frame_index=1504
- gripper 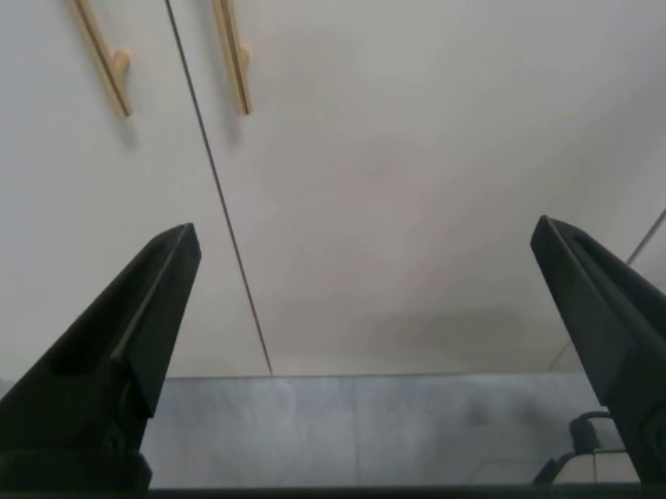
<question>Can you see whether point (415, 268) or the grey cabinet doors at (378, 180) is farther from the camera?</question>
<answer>point (415, 268)</answer>
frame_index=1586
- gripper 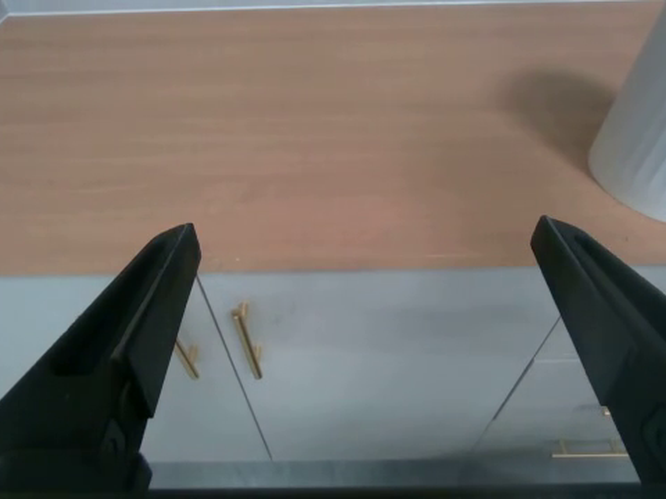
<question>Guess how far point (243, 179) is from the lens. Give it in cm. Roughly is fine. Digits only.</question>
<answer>48</answer>
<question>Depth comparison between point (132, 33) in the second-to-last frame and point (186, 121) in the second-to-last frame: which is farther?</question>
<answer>point (186, 121) in the second-to-last frame</answer>
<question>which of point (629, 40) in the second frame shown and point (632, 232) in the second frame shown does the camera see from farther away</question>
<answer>point (629, 40) in the second frame shown</answer>
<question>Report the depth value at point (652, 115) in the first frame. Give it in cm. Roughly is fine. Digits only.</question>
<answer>32</answer>
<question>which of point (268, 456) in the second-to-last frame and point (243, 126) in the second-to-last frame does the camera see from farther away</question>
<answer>point (268, 456) in the second-to-last frame</answer>
